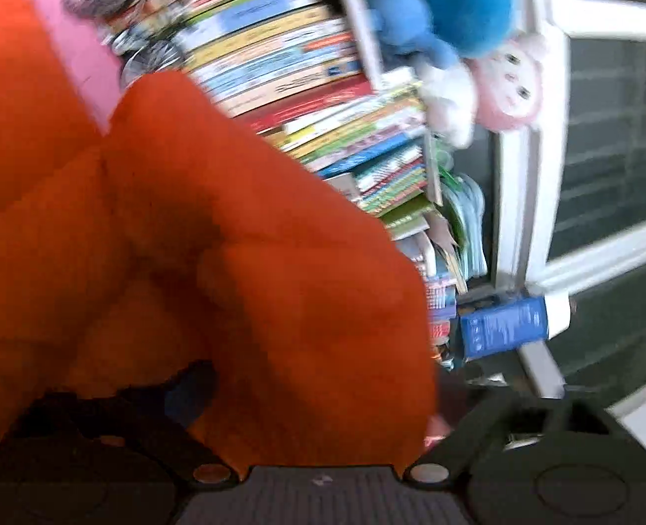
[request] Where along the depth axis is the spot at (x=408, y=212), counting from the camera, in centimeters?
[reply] 54.7 cm
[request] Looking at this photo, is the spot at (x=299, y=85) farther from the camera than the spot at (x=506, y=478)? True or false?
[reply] true
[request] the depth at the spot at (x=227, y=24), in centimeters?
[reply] 30.6 cm
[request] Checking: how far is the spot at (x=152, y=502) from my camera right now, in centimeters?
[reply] 4.7 cm
